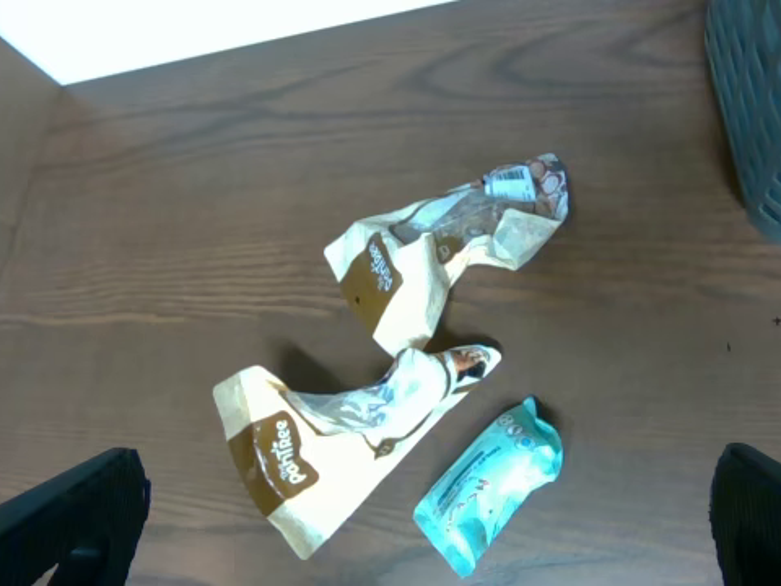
To fit around the teal packet at [510, 463], the fingers should spread 52 millimeters.
Between the teal packet at [510, 463] and the tan packet at [401, 258], the nearer to the camera turns out to be the teal packet.
At full length, the teal packet at [510, 463] measures close to 114 millimeters.
